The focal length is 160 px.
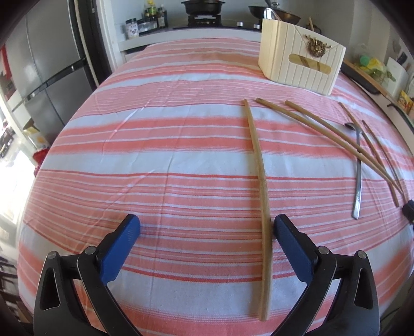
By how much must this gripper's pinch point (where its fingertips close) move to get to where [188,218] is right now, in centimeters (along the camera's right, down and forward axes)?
(-1.2, -0.1, -1.9)

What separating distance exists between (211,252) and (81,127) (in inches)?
9.54

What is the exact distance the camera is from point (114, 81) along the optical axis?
0.270 meters

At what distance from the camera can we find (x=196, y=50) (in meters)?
0.367

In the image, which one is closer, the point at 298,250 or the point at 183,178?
the point at 298,250

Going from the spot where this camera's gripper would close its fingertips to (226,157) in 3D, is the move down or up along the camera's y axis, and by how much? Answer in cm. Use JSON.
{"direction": "up", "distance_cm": 4.7}

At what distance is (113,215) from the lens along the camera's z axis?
0.363 feet

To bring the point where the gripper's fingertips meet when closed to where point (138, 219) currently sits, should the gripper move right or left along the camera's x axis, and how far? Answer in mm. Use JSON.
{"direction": "left", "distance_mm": 48}

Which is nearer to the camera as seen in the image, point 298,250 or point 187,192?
point 298,250

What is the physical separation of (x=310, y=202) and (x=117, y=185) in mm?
170

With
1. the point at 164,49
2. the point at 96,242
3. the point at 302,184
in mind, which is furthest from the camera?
the point at 164,49

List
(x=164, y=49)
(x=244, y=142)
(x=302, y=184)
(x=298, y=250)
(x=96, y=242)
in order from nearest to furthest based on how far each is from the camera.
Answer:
(x=298, y=250) → (x=96, y=242) → (x=302, y=184) → (x=244, y=142) → (x=164, y=49)

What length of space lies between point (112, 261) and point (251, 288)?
0.086 meters

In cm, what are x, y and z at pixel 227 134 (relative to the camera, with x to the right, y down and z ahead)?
(2.2, -3.8, 16.0)

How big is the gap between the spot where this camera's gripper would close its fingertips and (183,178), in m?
0.034

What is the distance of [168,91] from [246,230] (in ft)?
0.715

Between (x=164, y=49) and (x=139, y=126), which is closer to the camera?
(x=139, y=126)

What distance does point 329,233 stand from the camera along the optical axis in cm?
9.6

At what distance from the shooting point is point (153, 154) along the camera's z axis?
146mm

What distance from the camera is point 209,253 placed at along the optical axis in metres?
0.096

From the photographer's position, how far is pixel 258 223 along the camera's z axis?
10.8 cm

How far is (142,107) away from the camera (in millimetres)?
194

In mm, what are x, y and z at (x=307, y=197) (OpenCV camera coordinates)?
(88, 23, 117)

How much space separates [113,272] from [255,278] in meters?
0.087

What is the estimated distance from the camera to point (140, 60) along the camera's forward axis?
13.79 inches

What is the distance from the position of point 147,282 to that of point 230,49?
553mm

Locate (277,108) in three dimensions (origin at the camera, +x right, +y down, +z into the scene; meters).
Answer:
(0.096, -0.082, 0.185)
